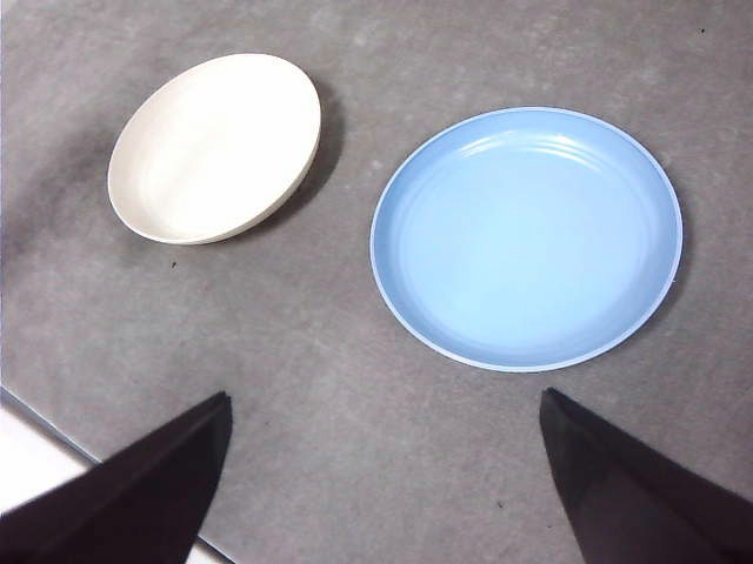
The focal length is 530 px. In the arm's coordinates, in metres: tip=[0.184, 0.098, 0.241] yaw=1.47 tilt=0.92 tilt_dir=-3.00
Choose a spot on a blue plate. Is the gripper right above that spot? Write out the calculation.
Blue plate: pixel (526, 229)
Going straight down, the gripper lands at: (496, 510)
Error right in the image ~ 0.039 m
Error up in the image ~ 0.180 m
Image right, in the arm's axes = (cos(yaw), sin(yaw)) = (cos(1.47), sin(1.47)) = (0.101, 0.995)
Image up, in the arm's axes = (-sin(yaw), cos(yaw)) = (-0.995, 0.101)
Move = error right * image right + error up * image up = 0.039 * (0.101, 0.995) + 0.180 * (-0.995, 0.101) = (-0.175, 0.057) m
New position = tip + move = (0.184, 0.098) + (-0.175, 0.057) = (0.009, 0.155) m
Length of the move = sqrt((-0.175)**2 + 0.057**2) = 0.184 m
Lined up (within 0.02 m)? 0.184 >= 0.02, so no
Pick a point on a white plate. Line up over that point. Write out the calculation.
White plate: pixel (218, 147)
Going straight down, the gripper lands at: (496, 510)
Error right in the image ~ -0.215 m
Error up in the image ~ 0.301 m
Image right, in the arm's axes = (cos(yaw), sin(yaw)) = (cos(1.47), sin(1.47)) = (0.101, 0.995)
Image up, in the arm's axes = (-sin(yaw), cos(yaw)) = (-0.995, 0.101)
Move = error right * image right + error up * image up = -0.215 * (0.101, 0.995) + 0.301 * (-0.995, 0.101) = (-0.321, -0.184) m
New position = tip + move = (0.184, 0.098) + (-0.321, -0.184) = (-0.137, -0.086) m
Length of the move = sqrt((-0.321)**2 + (-0.184)**2) = 0.370 m
Lined up before moving (within 0.02 m)? 0.370 >= 0.02, so no
